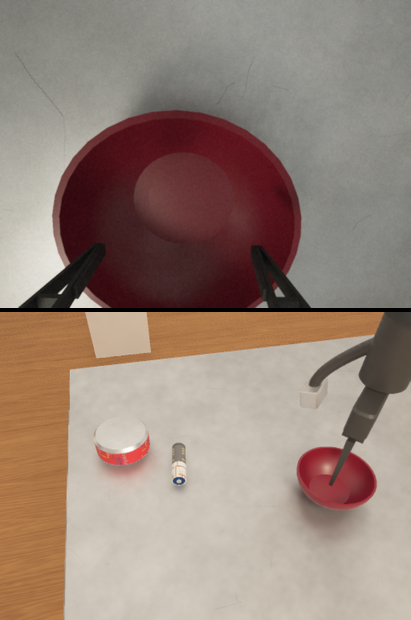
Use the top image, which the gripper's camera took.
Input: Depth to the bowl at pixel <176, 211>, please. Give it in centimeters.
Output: 13.9
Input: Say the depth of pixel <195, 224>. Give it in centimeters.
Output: 14.1
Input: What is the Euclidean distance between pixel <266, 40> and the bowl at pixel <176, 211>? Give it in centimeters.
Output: 10.6
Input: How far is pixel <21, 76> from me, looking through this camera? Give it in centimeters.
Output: 12.3
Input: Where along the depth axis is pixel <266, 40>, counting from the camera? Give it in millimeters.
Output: 120
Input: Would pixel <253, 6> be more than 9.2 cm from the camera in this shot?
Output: yes
